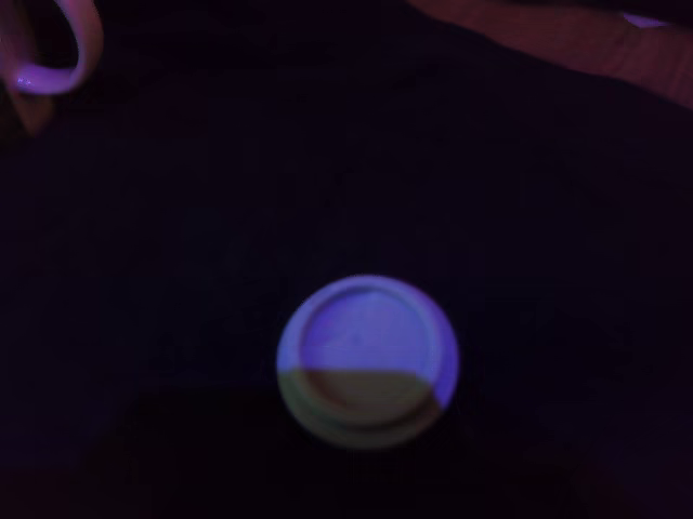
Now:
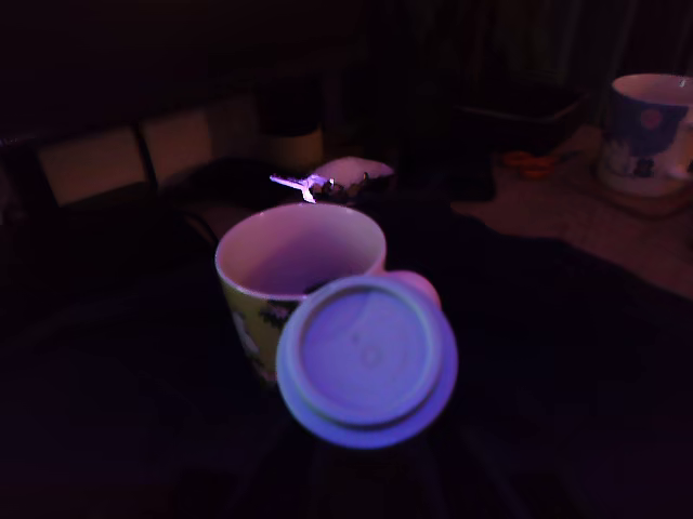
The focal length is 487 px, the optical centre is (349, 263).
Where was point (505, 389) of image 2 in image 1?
[218, 130]
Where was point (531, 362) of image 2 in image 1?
[259, 99]
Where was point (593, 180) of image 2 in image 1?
out of view
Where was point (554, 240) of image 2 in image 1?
out of view
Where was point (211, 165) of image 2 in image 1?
out of view
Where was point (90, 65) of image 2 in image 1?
out of view
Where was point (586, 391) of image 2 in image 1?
[319, 126]
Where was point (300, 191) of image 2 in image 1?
out of view
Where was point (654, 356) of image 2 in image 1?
[410, 85]
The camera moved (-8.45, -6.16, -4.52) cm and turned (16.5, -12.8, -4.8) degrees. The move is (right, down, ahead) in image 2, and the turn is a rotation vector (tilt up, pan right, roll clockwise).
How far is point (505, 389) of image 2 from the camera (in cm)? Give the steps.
In image 1: (218, 130)
Lens distortion: small
Without the rotation = (218, 130) rotated by (-16.5, 12.8, 4.8) degrees = (338, 270)
Shift in x = 338 − 505 = -167 px
Pixels from centre = 338 − 349 = -11 px
Depth = (focal length × move right − pixels from centre × move ahead) ÷ shift = (487 × (-8.45) − (-11) × (-4.52)) ÷ (-167) = (-4115.15 − 49.72) ÷ (-167) = -4164.87 ÷ (-167) = 24.9 cm
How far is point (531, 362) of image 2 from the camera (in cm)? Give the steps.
In image 1: (259, 99)
Lens distortion: small
Without the rotation = (259, 99) rotated by (-16.5, 12.8, 4.8) degrees = (379, 245)
Shift in x = 379 − 531 = -152 px
Pixels from centre = 379 − 349 = 30 px
Depth = (focal length × move right − pixels from centre × move ahead) ÷ shift = (487 × (-8.45) − 30 × (-4.52)) ÷ (-152) = (-4115.15 − (-135.6)) ÷ (-152) = -3979.55 ÷ (-152) = 26.2 cm
